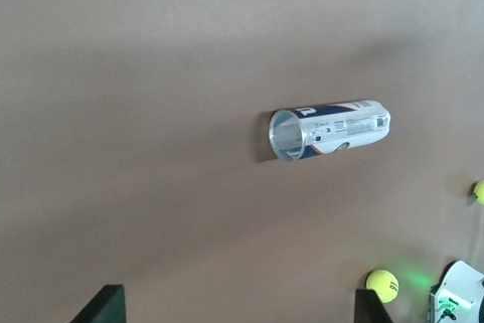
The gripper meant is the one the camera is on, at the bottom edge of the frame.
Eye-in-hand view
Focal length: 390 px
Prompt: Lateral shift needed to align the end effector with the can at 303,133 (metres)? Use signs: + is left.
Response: -0.063

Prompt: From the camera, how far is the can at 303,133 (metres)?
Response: 0.546

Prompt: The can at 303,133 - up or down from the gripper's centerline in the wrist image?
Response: up

